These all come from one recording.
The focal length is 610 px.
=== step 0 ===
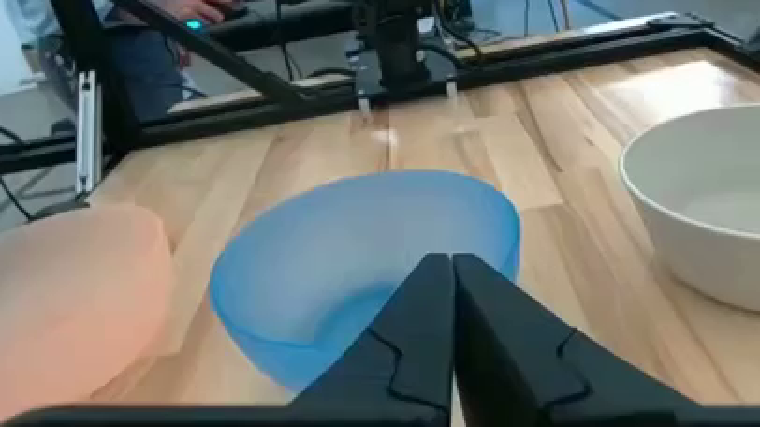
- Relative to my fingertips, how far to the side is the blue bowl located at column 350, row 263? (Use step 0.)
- 1.6 in to the left
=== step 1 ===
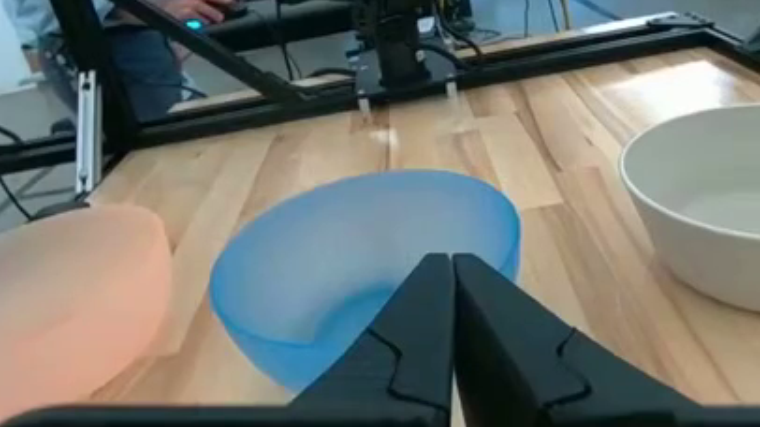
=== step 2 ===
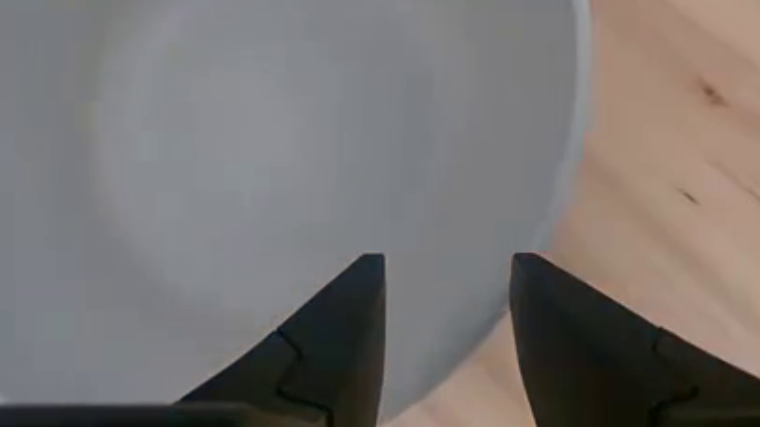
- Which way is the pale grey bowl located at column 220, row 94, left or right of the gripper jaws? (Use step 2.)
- left
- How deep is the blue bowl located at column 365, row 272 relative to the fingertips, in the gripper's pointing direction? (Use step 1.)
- 9.3 in
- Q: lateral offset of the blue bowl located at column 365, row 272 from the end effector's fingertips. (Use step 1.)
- 1.3 in to the left
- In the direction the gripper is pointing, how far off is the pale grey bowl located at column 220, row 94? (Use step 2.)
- 4.0 in
